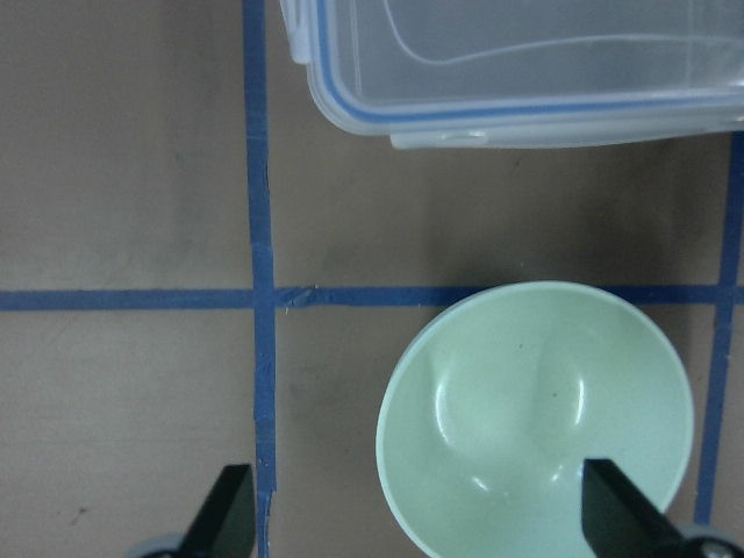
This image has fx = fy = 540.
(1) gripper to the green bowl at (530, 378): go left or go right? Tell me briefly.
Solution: From what I can see, right.
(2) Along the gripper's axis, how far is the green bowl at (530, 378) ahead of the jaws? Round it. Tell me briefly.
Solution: Roughly 11 centimeters ahead of the tips.
